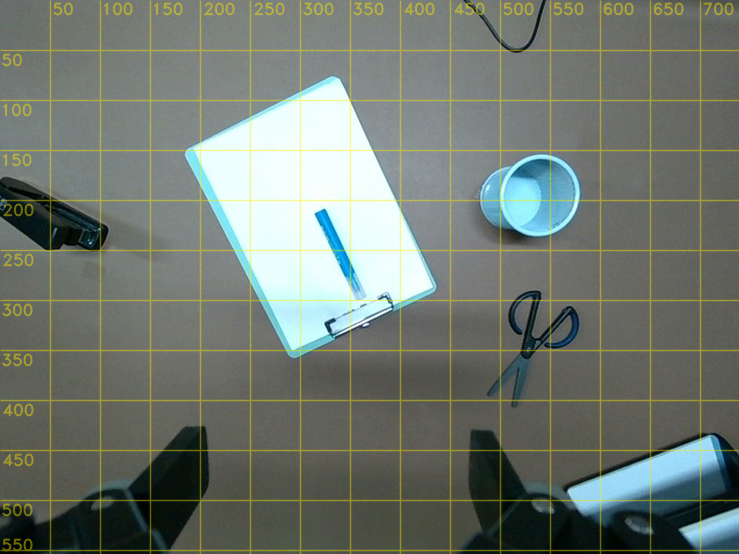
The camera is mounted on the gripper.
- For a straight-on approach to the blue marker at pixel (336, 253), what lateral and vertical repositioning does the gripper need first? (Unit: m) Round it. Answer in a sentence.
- Adjust 0.03 m left and 0.04 m up.
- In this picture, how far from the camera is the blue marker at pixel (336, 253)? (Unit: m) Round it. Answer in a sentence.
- I'd say 0.58 m.
